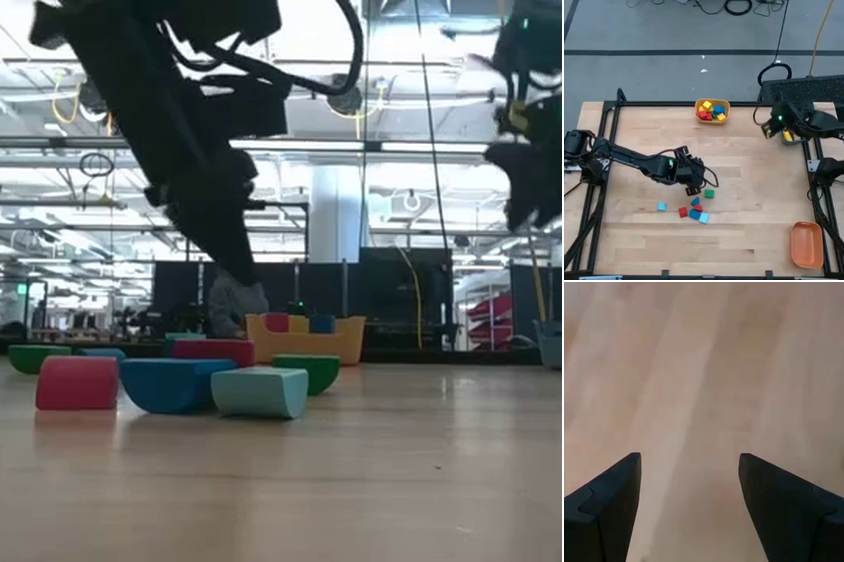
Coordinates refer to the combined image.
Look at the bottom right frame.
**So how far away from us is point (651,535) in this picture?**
17.9 centimeters

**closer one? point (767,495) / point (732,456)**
point (767,495)

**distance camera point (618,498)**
7.2 centimeters

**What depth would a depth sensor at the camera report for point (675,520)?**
17.8 centimeters

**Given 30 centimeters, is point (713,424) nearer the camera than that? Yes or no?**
yes

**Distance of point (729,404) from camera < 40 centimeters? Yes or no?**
yes

